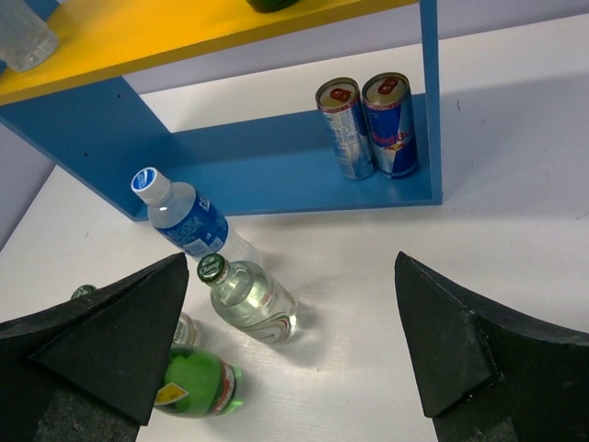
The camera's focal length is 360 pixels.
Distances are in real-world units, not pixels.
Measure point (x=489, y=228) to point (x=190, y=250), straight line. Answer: roughly 0.344 meters
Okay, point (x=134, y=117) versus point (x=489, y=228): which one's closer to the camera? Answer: point (x=489, y=228)
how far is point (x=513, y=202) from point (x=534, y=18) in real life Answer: roughly 0.354 meters
